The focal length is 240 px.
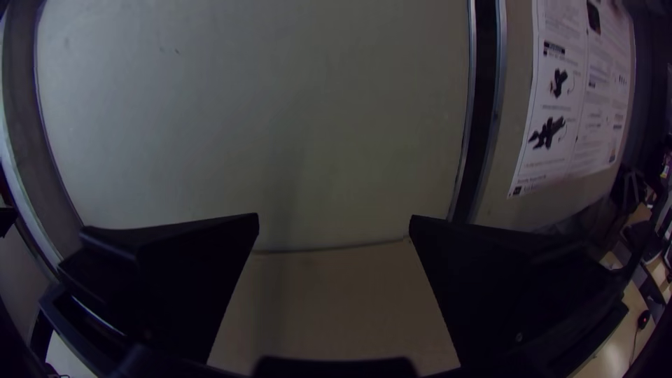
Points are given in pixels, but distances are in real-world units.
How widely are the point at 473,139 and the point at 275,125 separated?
1.590 feet

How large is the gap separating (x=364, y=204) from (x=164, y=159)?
21.27 inches

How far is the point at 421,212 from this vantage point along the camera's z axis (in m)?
0.63

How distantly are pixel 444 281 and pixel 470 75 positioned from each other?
1.780 feet

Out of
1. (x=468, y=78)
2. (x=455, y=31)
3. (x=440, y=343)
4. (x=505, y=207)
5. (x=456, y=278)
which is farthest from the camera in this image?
(x=505, y=207)

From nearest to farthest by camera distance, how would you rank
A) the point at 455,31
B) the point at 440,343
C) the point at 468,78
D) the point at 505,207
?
the point at 440,343
the point at 455,31
the point at 468,78
the point at 505,207

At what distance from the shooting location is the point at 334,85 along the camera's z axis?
478 millimetres

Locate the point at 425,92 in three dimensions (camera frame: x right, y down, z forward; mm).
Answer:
(200, -150, 492)

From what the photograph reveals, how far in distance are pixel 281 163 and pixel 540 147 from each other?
30.23 inches

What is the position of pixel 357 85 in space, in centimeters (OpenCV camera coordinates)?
(4.6, -15.4, 47.9)

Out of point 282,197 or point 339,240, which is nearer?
point 282,197

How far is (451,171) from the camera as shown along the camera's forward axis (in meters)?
0.58

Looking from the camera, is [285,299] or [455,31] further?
[285,299]

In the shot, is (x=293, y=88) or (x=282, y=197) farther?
(x=282, y=197)

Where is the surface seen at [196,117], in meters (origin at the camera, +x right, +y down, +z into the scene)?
(-0.318, -0.098, 0.482)

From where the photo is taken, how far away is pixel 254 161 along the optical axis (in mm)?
537

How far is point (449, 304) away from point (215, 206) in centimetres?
63.3

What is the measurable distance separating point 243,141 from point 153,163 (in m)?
0.29

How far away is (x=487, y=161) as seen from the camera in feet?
1.84

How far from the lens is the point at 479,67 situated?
0.46 metres

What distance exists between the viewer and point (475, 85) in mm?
482

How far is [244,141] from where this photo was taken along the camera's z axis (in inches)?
20.28

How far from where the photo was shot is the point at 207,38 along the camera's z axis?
0.41 meters
